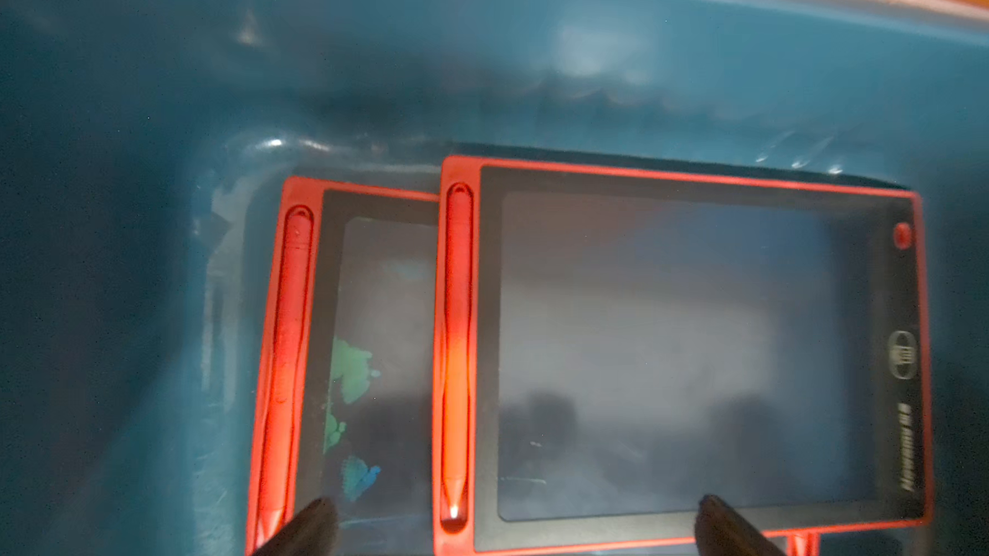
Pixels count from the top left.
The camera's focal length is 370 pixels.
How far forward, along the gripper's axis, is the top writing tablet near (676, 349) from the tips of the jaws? 3.3 in
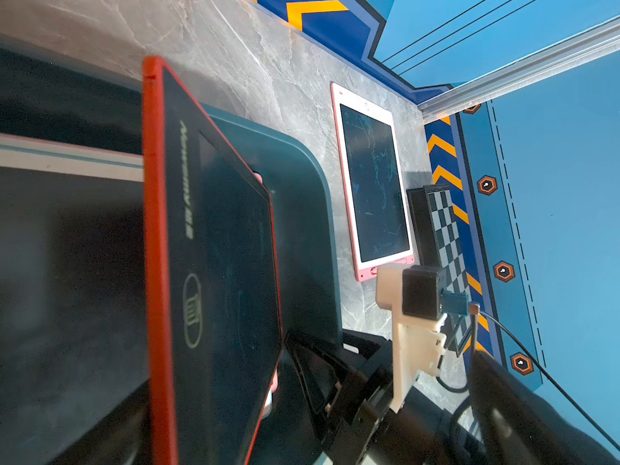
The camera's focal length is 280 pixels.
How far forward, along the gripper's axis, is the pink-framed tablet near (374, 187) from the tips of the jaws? 15.0 in
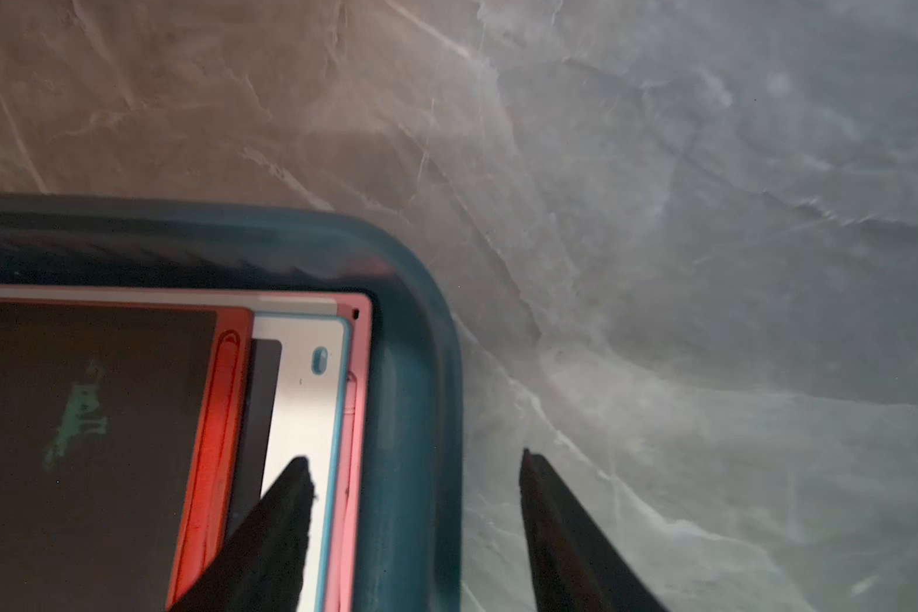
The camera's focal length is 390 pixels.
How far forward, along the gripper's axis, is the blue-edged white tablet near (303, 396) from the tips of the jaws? 2.3 in
